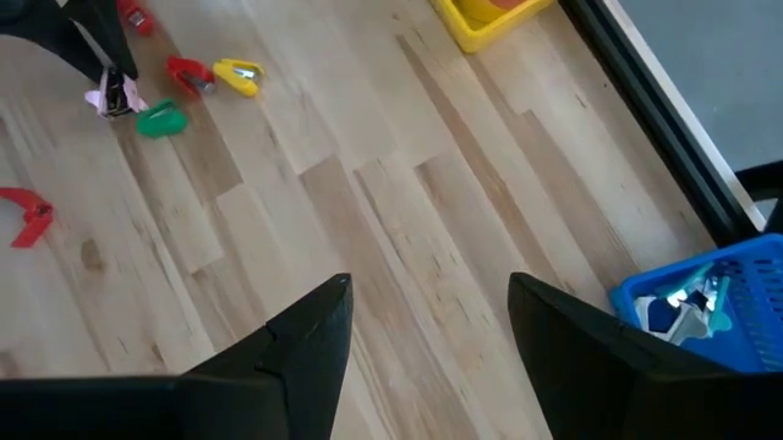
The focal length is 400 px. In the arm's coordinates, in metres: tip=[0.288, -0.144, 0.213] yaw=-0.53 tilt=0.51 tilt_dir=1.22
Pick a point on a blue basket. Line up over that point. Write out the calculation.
Blue basket: pixel (746, 347)
Where the gripper would land: (438, 280)
Error right in the picture ≈ 0.238 m
Error up in the picture ≈ -0.051 m
Picture right, in the arm's axes = (cos(yaw), sin(yaw)) = (cos(-0.53), sin(-0.53)) = (0.863, -0.506)
Picture up, in the arm's axes = (-sin(yaw), cos(yaw)) = (0.506, 0.863)
Move = error right × picture right + error up × picture up = 0.238 × (0.863, -0.506) + (-0.051) × (0.506, 0.863) = (0.180, -0.164) m
Target = tip + move = (0.288, -0.144) + (0.180, -0.164) = (0.468, -0.308) m
Length of the move = √(0.180² + (-0.164)²) = 0.244 m
Lined up to begin with (within 0.02 m)? 0.244 ≥ 0.02, so no
